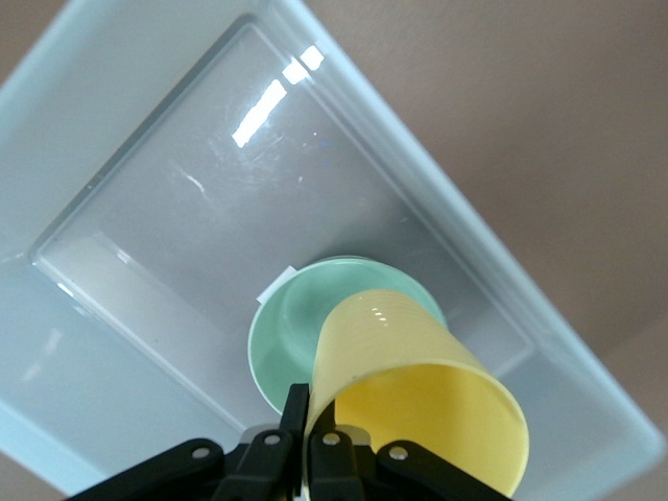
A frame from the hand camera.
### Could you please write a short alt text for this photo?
A black gripper holds a yellow cup above a green round container in a translucent plastic bin.

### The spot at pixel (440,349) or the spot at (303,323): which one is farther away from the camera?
The spot at (303,323)

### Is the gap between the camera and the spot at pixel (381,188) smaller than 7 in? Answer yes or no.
No

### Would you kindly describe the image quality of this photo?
Slightly soft, with bright reflections

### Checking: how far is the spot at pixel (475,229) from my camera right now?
10.2 in

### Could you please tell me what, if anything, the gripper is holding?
A yellow cup

